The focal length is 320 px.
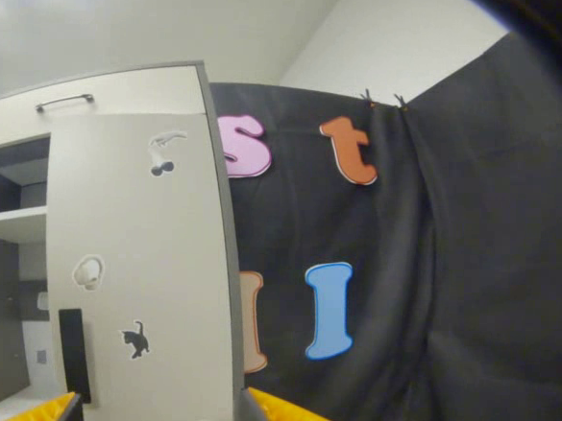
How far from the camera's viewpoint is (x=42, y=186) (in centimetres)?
63.5

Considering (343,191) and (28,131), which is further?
(343,191)

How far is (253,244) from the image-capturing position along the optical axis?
2.780 ft

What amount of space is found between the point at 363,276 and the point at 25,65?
2369 millimetres

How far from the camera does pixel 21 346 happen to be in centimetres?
47.0

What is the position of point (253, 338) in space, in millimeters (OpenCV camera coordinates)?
(-59, 393, 781)

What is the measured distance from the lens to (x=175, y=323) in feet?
1.260

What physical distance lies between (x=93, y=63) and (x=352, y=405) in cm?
261.3

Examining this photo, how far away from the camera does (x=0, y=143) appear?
382 millimetres

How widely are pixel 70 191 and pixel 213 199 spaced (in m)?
0.221

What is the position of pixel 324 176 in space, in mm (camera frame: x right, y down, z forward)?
(143, -122, 983)

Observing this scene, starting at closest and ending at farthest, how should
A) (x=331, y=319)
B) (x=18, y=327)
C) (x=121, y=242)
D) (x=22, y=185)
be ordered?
1. (x=121, y=242)
2. (x=18, y=327)
3. (x=22, y=185)
4. (x=331, y=319)

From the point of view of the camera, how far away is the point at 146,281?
1.269ft

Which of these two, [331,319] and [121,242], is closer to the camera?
[121,242]

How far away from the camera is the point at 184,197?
0.445m

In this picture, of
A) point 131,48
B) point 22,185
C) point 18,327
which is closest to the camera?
point 18,327

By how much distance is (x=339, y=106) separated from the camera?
111.1 centimetres

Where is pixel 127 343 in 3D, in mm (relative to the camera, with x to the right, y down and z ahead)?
(-205, 212, 350)

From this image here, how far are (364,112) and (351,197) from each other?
1.403 ft

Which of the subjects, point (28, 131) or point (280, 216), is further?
point (280, 216)

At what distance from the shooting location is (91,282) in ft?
1.169

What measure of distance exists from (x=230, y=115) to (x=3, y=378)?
1.044m

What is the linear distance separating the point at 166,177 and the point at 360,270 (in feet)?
2.321
